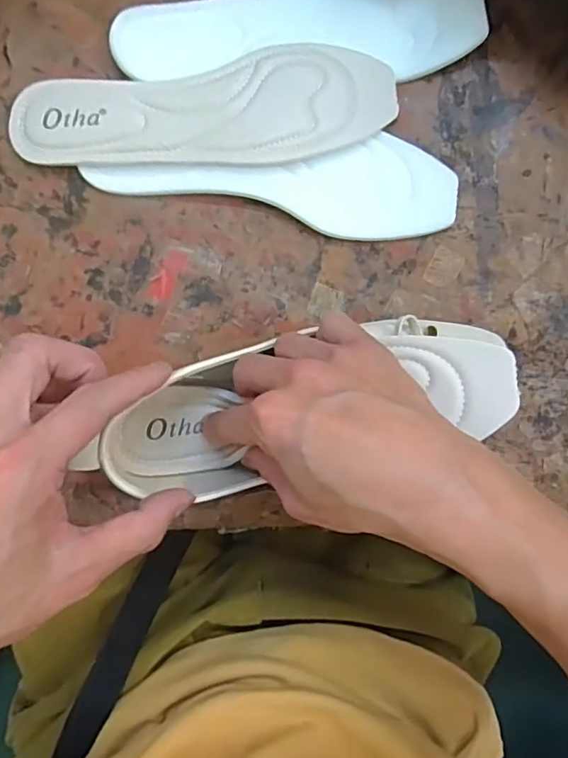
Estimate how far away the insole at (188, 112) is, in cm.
36.2
